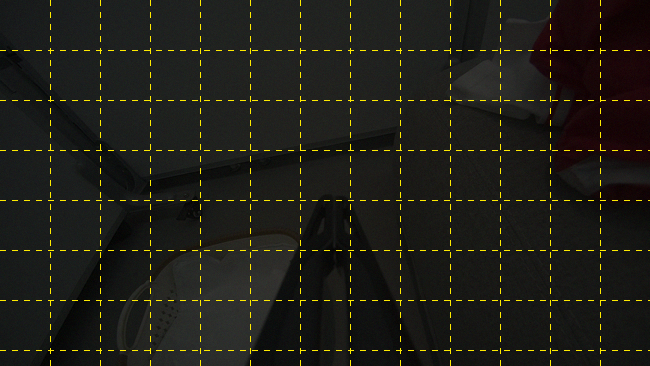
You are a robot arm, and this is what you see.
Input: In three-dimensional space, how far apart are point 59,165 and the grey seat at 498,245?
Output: Roughly 824 mm.
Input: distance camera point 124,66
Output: Roughly 550 mm.
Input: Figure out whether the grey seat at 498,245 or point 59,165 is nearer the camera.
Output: The grey seat at 498,245.
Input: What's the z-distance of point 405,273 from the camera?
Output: Roughly 484 mm.
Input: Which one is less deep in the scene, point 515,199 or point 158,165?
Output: Point 515,199.
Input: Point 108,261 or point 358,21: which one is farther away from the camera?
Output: Point 108,261.
